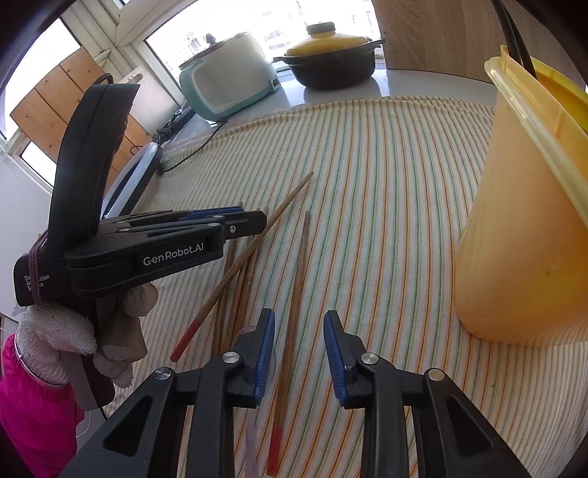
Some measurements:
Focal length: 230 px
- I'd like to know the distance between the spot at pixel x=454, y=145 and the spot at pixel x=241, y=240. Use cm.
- roughly 24.9 cm
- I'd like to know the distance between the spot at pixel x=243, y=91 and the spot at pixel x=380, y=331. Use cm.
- roughly 43.5 cm
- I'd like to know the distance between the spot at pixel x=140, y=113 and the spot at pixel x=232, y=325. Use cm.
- roughly 65.4 cm
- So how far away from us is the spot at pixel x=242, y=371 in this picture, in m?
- roughly 0.074 m
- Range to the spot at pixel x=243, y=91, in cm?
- roughly 33.3 cm
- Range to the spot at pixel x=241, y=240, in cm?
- roughly 21.1 cm
